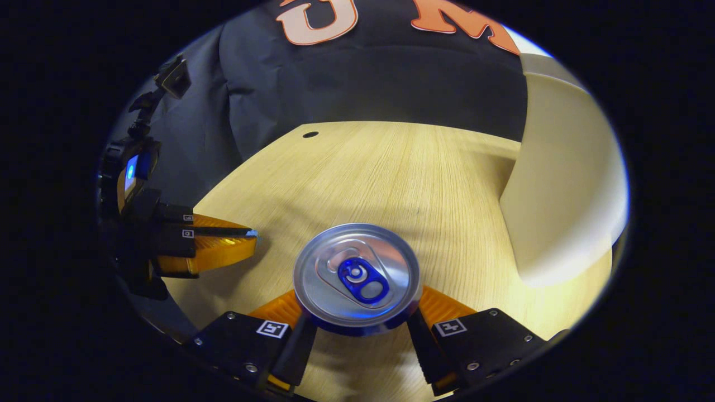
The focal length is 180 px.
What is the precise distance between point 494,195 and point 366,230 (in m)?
0.275

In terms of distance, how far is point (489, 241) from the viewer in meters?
0.187

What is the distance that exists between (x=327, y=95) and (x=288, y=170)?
38.1cm

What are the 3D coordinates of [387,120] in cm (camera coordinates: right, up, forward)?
(10.5, 34.8, 57.4)

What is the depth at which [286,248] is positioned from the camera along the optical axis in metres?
0.216

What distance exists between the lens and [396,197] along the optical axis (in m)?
0.267

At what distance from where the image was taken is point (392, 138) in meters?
0.436

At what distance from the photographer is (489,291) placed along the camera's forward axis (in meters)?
0.139

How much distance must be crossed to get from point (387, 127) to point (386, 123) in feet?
0.182

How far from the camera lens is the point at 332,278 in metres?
0.092

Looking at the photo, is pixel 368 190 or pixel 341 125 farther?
pixel 341 125

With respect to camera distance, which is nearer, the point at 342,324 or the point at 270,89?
the point at 342,324

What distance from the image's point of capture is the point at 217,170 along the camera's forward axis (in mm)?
602

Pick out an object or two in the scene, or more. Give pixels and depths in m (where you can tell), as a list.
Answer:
- blue pop can [357,276]: 0.091 m
- bin [564,185]

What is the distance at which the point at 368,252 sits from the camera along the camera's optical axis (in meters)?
0.100

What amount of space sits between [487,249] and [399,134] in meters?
0.403

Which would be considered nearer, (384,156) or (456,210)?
(456,210)

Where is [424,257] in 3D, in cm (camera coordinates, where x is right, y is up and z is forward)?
(7.6, -6.8, 18.8)
